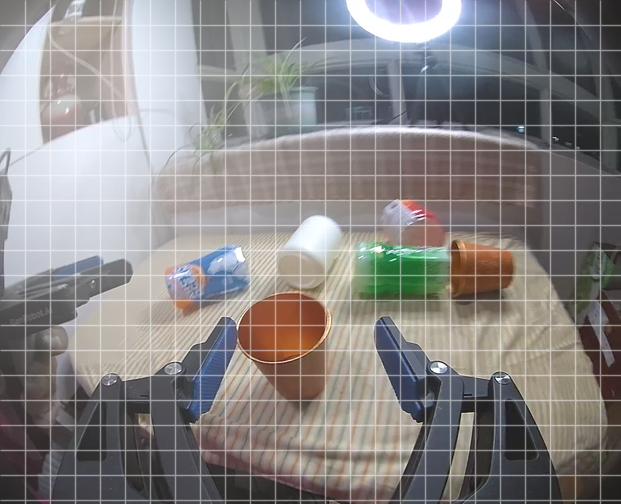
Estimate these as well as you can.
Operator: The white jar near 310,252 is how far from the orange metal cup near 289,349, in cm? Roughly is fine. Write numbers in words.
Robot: thirteen centimetres
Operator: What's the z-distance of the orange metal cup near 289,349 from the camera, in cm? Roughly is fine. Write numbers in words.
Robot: twenty-one centimetres
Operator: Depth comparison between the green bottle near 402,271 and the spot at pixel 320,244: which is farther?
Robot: the spot at pixel 320,244
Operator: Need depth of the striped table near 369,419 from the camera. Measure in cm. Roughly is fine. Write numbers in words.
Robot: sixteen centimetres
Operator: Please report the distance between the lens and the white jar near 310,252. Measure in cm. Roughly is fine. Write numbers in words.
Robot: twenty-nine centimetres
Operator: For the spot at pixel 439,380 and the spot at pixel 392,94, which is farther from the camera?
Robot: the spot at pixel 392,94
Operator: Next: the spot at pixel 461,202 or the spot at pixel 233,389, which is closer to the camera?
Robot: the spot at pixel 233,389
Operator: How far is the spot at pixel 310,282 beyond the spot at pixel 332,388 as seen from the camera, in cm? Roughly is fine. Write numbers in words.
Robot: twelve centimetres
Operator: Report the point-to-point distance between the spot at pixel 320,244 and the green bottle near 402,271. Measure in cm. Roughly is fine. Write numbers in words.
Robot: eleven centimetres
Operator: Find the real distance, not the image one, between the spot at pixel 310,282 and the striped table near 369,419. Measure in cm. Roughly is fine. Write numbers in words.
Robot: nineteen centimetres
